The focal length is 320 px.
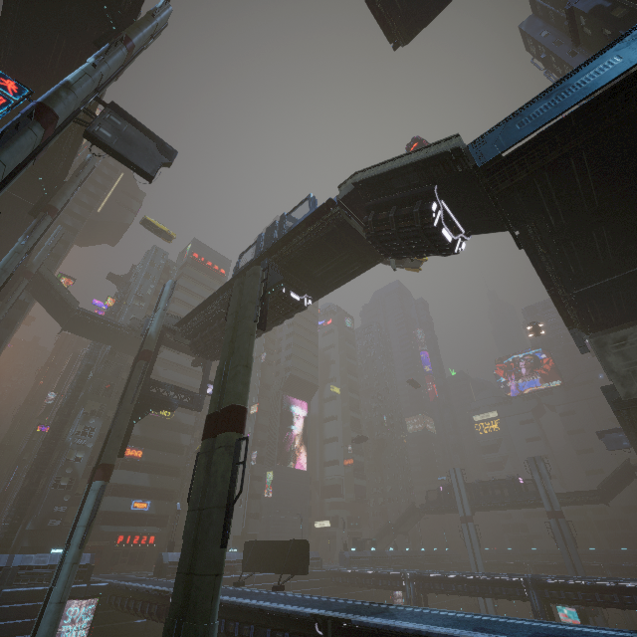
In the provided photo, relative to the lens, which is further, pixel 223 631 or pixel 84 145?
pixel 84 145

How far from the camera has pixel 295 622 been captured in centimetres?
1497

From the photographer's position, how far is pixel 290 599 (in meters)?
18.0

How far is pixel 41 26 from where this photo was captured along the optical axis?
66.0ft

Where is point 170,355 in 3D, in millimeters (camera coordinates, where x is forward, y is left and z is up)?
(52125, 24189, -6108)

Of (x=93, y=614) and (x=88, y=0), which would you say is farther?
(x=93, y=614)

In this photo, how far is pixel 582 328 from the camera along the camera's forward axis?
70.6ft

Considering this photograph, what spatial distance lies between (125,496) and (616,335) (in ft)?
174

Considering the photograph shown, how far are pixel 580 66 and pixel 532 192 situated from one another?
13.3 ft

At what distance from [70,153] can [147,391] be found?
845 inches

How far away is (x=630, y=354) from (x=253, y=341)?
25.9m

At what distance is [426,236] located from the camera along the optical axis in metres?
14.5

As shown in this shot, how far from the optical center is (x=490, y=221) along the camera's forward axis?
14.7m

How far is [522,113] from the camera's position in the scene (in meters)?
11.2

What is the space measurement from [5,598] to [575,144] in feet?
146

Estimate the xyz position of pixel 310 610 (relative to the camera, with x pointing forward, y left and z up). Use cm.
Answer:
(1481, 39, -1359)

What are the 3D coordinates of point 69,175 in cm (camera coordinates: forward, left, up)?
(5397, 4225, 2420)

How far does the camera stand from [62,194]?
27.0 m

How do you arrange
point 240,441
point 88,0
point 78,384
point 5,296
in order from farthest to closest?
point 78,384 > point 5,296 > point 88,0 > point 240,441

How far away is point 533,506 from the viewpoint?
53.5m

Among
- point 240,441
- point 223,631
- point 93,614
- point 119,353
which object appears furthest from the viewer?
point 119,353

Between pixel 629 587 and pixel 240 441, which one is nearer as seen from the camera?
pixel 240 441

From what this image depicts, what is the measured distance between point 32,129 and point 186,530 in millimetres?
15418
